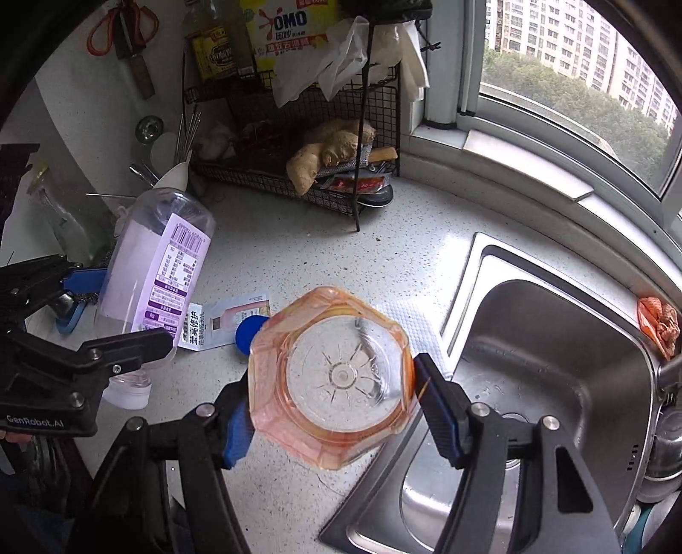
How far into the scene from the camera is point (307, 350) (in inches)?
3.64

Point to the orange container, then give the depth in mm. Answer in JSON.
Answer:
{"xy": [330, 375], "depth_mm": 90}

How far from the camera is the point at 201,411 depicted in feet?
0.23

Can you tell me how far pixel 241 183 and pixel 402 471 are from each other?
499mm

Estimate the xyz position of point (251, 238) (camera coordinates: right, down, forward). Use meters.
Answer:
(-0.132, -0.075, 0.353)

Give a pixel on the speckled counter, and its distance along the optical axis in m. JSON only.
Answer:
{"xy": [306, 255], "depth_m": 0.325}

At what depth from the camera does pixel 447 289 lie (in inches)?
11.12

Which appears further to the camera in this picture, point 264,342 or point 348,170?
point 348,170

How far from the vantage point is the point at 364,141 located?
0.32m

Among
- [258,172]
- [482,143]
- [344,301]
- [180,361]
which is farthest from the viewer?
[258,172]

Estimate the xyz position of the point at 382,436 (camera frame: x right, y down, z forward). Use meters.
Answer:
(0.014, 0.053, 0.083)

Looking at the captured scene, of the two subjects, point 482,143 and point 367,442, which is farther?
point 482,143

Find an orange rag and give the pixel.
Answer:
(658, 324)

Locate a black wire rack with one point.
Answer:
(299, 106)

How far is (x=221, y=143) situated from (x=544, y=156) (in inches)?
22.62

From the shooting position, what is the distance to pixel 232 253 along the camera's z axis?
0.34 meters

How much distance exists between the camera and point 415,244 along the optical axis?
32.0cm

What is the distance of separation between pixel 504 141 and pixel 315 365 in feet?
1.45

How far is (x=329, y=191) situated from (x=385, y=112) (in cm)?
15.6

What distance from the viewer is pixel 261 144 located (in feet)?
1.23

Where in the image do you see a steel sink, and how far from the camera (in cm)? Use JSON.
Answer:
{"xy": [554, 362], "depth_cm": 36.5}

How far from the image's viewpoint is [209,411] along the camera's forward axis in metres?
0.07
